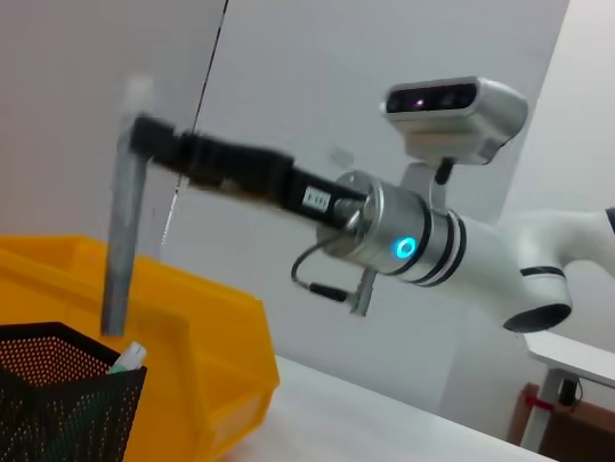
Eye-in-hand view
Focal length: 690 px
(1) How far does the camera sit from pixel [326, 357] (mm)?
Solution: Approx. 858 mm
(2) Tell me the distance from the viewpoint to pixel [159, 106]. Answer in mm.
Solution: Approx. 790 mm
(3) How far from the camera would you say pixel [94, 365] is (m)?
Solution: Approx. 0.371 m
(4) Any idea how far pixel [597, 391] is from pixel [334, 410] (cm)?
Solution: Approx. 215.5 cm
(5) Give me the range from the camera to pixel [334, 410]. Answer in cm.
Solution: Approx. 71.2 cm
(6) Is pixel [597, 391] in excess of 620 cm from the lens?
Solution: No
